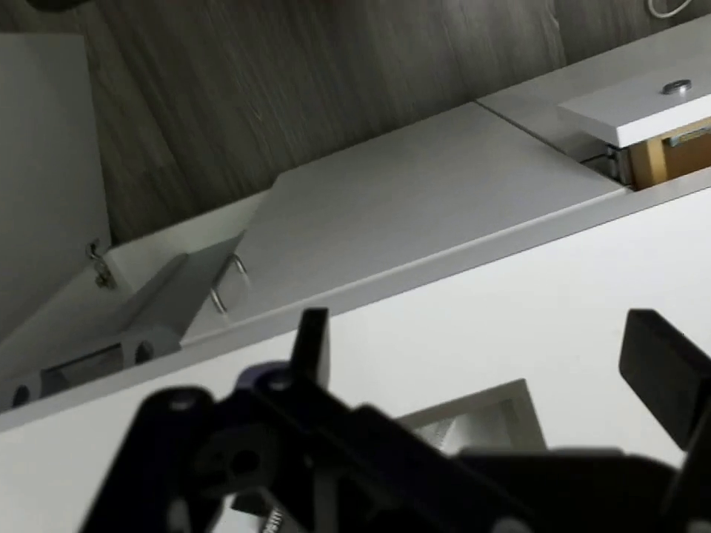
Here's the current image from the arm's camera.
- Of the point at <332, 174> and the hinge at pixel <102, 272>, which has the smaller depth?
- The point at <332, 174>
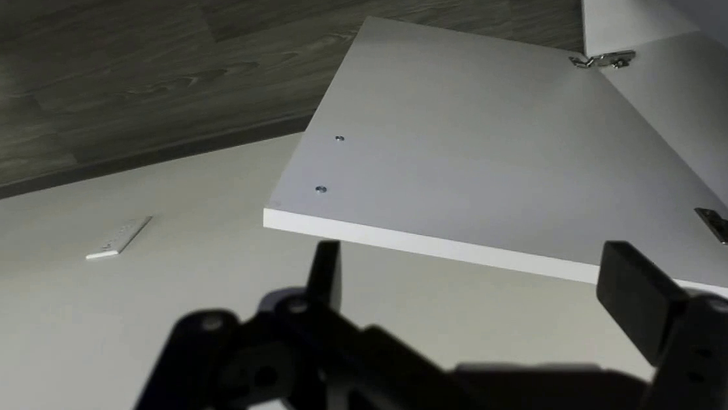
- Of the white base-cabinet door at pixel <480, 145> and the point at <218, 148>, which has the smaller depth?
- The white base-cabinet door at pixel <480, 145>
